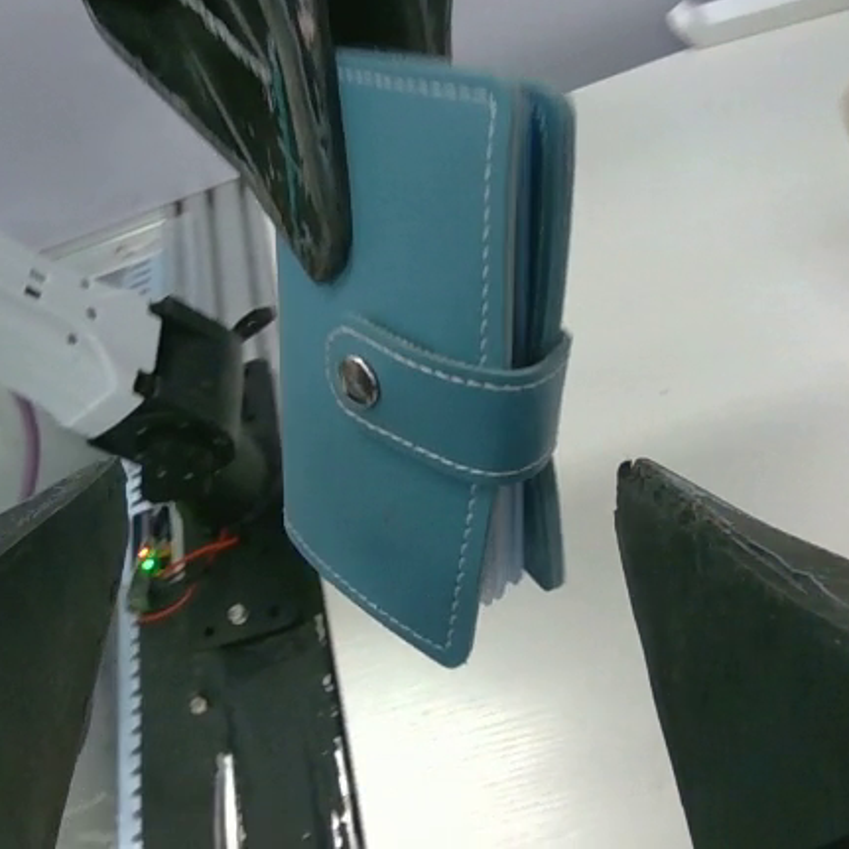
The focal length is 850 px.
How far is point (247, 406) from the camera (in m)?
0.58
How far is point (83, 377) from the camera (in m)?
0.40
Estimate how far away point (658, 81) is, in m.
0.66
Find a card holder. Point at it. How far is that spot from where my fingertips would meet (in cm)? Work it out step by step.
Where the fingertips would meet: at (369, 475), depth ≈ 15.0 cm
Card holder: at (426, 341), depth ≈ 14.1 cm
Ahead = object depth − fingertip depth = 14.1 − 15.0 = -0.9 cm
Right of the fingertips ≈ 1.0 cm
Down from the fingertips ≈ -2.3 cm
Straight-line distance = √(ahead² + right² + down²) = √((-0.9)² + 1.0² + (-2.3)²) = 2.7 cm
